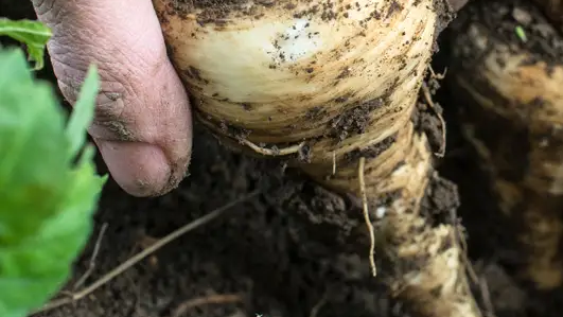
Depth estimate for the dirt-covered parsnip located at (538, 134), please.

The camera is 39.8 cm from the dirt-covered parsnip located at (538, 134).

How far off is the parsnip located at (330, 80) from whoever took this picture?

31.0 cm from the camera.

